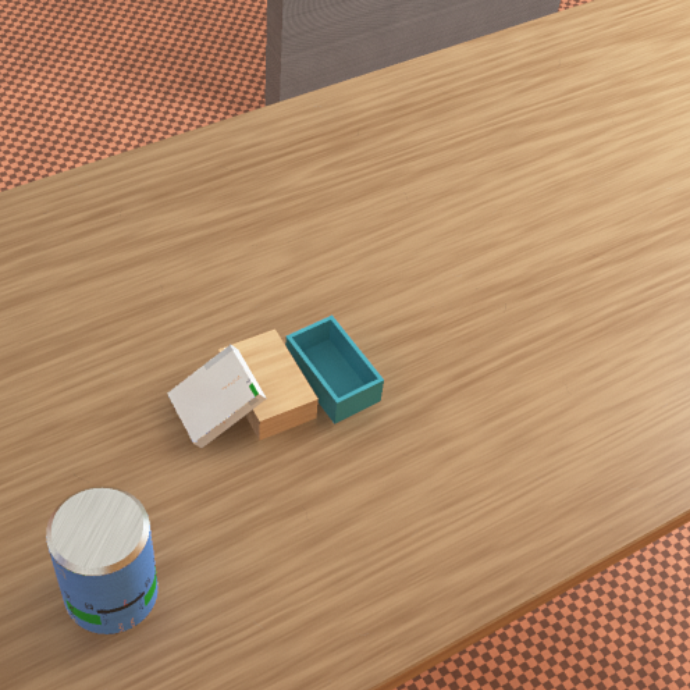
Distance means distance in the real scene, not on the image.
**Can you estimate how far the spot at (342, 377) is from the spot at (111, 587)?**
321 mm

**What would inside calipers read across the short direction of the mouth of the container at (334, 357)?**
43 mm

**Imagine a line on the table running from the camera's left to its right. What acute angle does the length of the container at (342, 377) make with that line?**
57 degrees

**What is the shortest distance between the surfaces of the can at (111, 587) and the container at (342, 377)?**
212 mm

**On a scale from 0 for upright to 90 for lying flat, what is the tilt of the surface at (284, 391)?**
90 degrees

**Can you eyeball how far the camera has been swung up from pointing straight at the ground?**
38 degrees

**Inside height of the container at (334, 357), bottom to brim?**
30 mm

